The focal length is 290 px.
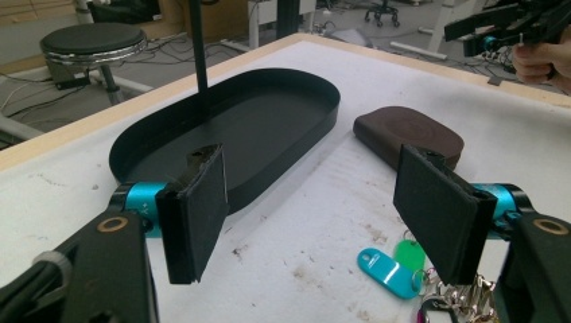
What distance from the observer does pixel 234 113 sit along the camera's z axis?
0.388 metres

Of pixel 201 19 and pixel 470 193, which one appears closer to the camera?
pixel 470 193

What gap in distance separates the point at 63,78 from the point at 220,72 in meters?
1.840

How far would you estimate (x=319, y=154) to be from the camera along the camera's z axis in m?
0.329

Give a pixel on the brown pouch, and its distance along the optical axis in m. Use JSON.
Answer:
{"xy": [411, 135], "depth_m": 0.317}

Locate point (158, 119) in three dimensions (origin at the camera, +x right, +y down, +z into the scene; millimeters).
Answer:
(-142, -47, 325)

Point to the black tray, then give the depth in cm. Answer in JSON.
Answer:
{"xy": [270, 115], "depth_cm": 39.1}

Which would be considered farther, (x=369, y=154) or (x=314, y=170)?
(x=369, y=154)

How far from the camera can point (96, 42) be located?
3.028 ft

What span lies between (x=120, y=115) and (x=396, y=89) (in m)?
0.416

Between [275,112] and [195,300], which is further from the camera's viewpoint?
[275,112]

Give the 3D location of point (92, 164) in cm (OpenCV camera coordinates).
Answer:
(-19.9, 0.4, 29.9)

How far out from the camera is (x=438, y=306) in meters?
0.197

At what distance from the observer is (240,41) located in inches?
97.47

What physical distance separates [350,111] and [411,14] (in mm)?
3866

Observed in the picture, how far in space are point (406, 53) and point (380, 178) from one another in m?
2.520

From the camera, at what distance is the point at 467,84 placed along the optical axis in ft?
1.646

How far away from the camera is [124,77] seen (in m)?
1.882

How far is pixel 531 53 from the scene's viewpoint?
1.159ft
